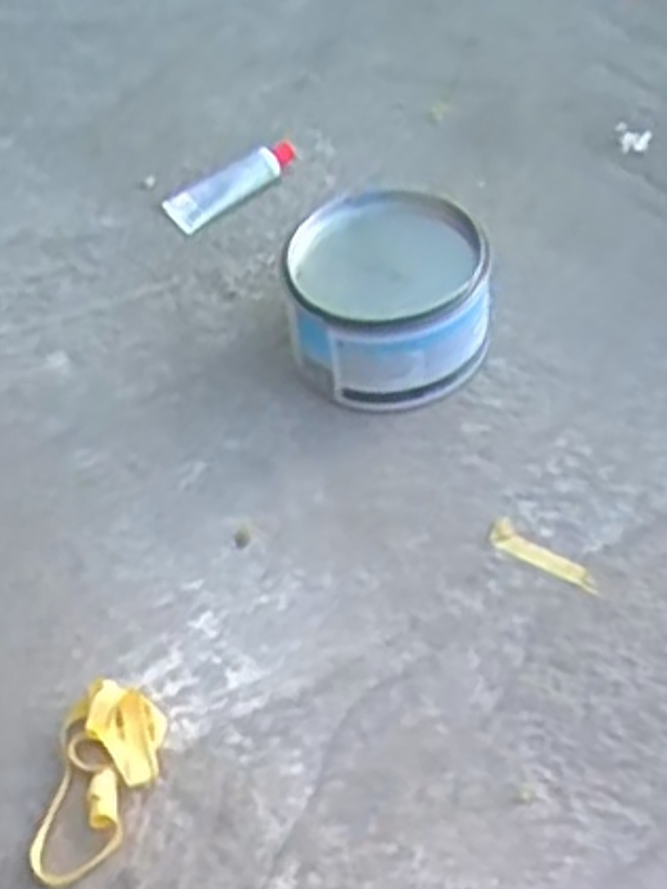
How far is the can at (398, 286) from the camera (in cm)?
93.5
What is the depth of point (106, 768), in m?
0.73
